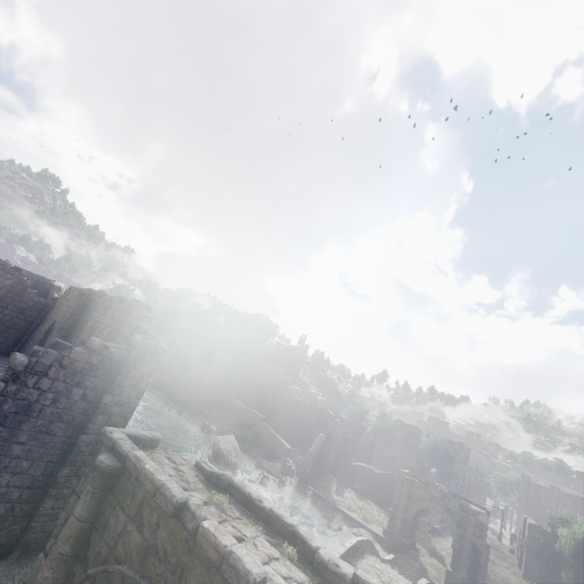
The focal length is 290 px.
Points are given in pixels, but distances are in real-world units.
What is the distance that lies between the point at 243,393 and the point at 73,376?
46.9 m

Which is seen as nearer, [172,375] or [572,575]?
[572,575]

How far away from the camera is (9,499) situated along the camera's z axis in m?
9.23

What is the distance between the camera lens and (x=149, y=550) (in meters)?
5.41

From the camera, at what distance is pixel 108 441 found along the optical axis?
7.38m

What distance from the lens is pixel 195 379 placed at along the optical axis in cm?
4762

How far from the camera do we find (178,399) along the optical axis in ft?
154

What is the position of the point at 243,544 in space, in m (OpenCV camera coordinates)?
(-0.93, 4.81, 5.56)

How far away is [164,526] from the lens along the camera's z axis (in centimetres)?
547

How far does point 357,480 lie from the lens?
4122 centimetres

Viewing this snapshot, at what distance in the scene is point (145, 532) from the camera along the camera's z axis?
564cm

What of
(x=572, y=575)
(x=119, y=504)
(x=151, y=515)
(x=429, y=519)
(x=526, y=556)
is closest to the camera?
(x=151, y=515)

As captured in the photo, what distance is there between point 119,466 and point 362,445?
1898 inches

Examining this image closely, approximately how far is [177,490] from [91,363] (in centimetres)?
696

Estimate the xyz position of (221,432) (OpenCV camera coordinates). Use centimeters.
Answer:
(-984, 1961, 4062)

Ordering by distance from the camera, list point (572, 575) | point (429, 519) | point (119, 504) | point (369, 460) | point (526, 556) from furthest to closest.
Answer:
1. point (369, 460)
2. point (429, 519)
3. point (526, 556)
4. point (572, 575)
5. point (119, 504)

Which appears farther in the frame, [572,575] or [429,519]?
[429,519]

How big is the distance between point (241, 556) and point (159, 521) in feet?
6.67

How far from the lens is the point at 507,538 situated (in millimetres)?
54500

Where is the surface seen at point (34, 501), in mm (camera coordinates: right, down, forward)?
(-8525, 6925, 9656)

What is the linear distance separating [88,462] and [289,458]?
1347 inches

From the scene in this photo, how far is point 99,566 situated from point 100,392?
20.3 feet
